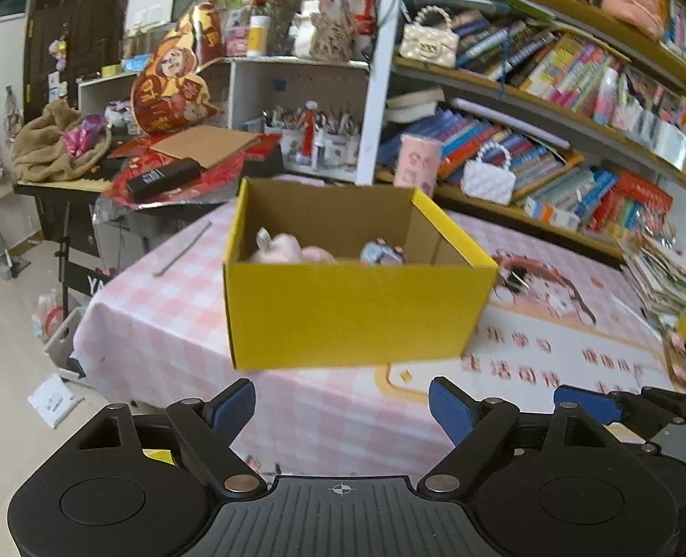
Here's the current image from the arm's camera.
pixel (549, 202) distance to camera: 76.1 cm
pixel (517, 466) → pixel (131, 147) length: 106.5 cm
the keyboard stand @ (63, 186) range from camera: 67.9 cm
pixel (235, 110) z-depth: 87.2 cm
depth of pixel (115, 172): 73.7 cm
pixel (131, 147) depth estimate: 79.5 cm
